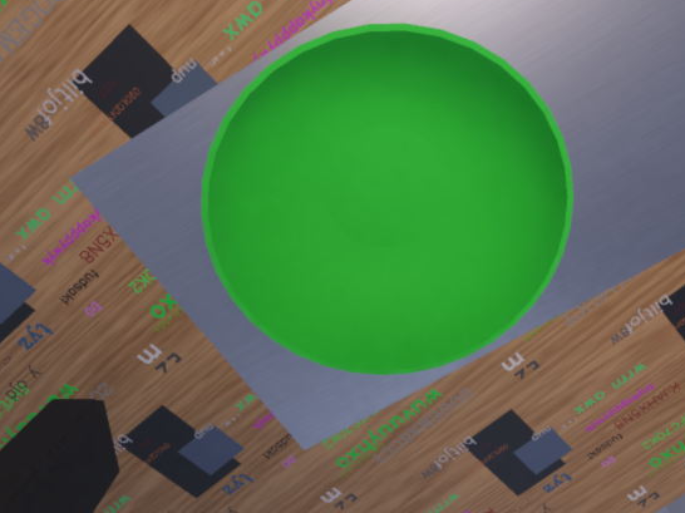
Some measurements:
Estimate how much forward motion is left before the fingertips draw level with pixel 126,177.

To be level with pixel 126,177, the gripper must still advance 200 millimetres.

Are the gripper fingertips closer than 100 millimetres to the bowl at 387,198?

no

How far is pixel 535,197 from my fingertips?

Distance from the claw tips to pixel 535,197 is estimated at 199 millimetres.

Would you say pixel 126,177 is left or right of the gripper?

In the photo, pixel 126,177 is found to the left of the gripper.

